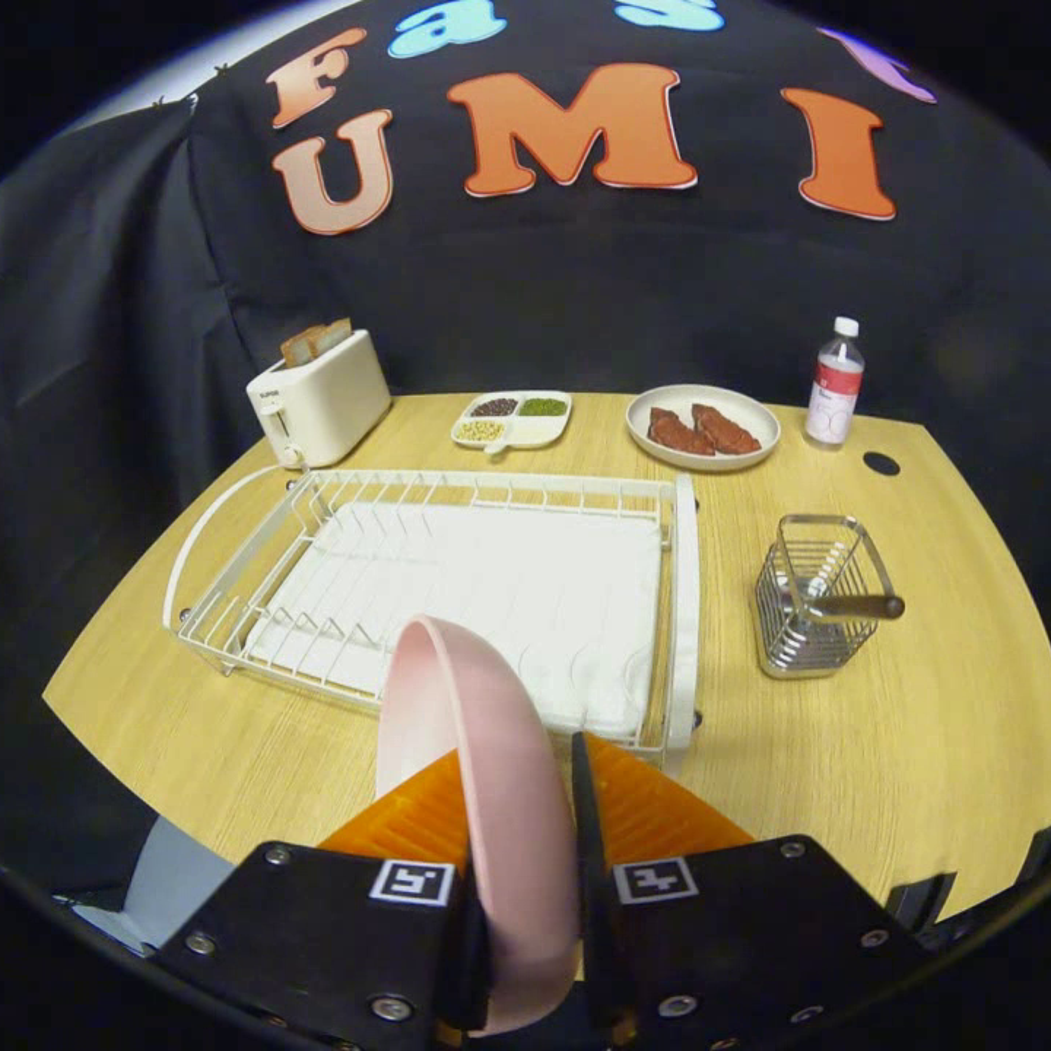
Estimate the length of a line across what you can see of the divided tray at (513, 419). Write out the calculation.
Real span ≈ 15.8 cm
Edges: (454, 423), (567, 423)
Apparent span = 567 − 454 = 113 px
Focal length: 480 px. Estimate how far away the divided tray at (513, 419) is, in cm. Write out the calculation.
Distance = focal length × real span / apparent span = 480 × 15.8 / 113 = 67.1 cm
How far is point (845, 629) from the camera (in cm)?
26.1
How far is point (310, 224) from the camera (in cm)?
61.6
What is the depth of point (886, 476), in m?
0.471
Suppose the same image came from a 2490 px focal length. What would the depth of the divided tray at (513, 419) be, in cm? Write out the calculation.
Distance = focal length × real span / apparent span = 2490 × 15.8 / 113 = 348.2 cm
